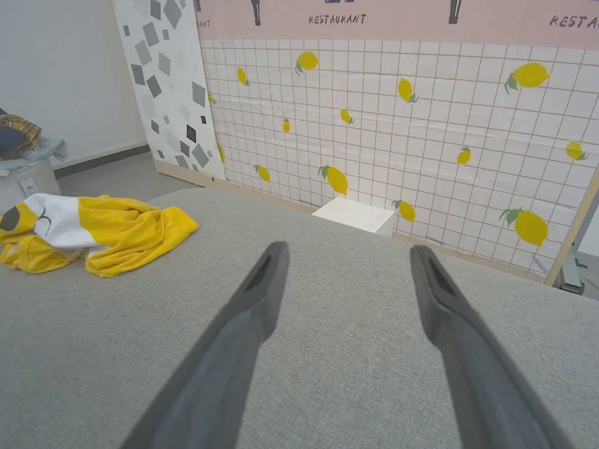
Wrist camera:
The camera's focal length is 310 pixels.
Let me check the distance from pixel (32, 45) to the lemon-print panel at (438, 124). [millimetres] 1826
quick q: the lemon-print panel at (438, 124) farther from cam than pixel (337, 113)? No
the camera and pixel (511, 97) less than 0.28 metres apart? No
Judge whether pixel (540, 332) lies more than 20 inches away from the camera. No
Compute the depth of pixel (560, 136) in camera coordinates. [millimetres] 614
